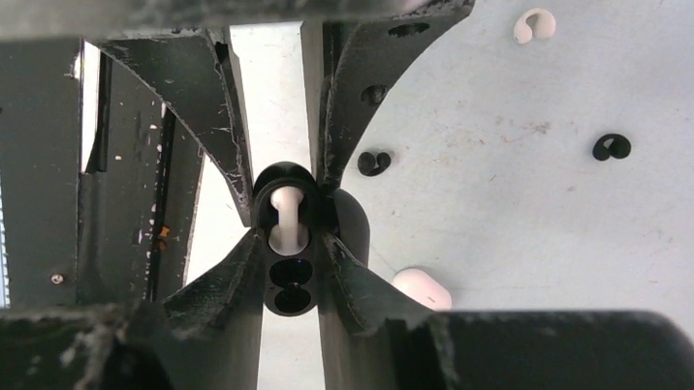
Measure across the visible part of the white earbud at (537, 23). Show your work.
True size: about 2.8 cm
Opposite edges: (514, 29), (555, 20)
Size in pixels = sqrt((555 - 514)^2 + (29 - 20)^2) = 42 px
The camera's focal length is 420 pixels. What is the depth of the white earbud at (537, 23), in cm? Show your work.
Depth = focal length * true size / size in pixels = 420 * 2.8 / 42 = 28.0 cm
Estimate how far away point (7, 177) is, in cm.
32.2
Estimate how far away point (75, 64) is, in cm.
29.1
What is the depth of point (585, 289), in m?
0.424
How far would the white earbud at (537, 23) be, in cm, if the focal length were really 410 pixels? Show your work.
Depth = focal length * true size / size in pixels = 410 * 2.8 / 42 = 27.3 cm
